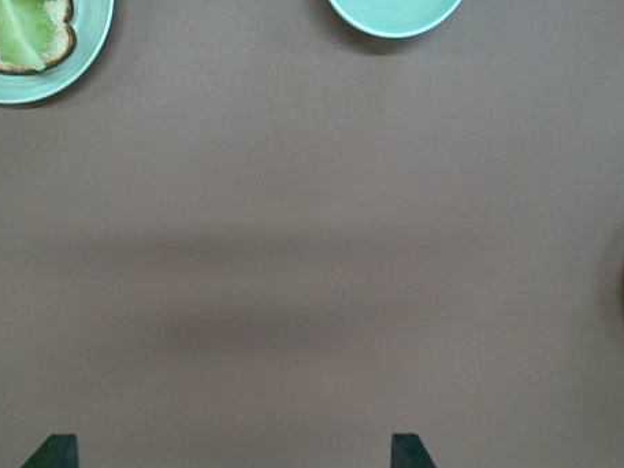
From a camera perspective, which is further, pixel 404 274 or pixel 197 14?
pixel 404 274

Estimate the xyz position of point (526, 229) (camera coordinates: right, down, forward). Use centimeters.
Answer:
(21.8, -0.5, 56.2)

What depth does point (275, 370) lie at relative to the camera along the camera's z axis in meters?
0.558

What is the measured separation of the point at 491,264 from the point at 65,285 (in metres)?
0.438

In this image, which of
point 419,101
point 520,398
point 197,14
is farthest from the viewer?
point 520,398

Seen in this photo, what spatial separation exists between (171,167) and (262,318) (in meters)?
0.178

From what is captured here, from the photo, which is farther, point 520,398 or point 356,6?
point 520,398

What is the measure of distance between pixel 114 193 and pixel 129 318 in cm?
12.8

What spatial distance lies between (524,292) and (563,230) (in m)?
0.074

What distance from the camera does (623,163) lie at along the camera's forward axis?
1.839 feet

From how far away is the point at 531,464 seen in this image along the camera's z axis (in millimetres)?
617

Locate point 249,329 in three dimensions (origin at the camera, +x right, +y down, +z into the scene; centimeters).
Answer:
(-6.5, 9.9, 54.6)

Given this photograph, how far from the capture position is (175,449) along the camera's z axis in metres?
0.562

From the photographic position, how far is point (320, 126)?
51.7cm

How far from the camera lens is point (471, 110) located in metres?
0.532

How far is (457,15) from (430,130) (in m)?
0.108

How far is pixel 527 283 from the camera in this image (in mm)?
574

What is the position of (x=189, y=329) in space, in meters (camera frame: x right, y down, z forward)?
(-0.127, 0.098, 0.538)

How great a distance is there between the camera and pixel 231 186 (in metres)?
0.517

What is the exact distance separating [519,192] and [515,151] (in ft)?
0.137

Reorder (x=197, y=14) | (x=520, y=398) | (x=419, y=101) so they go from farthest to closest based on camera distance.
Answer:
(x=520, y=398) > (x=419, y=101) > (x=197, y=14)

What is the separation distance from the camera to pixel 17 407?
0.533 meters
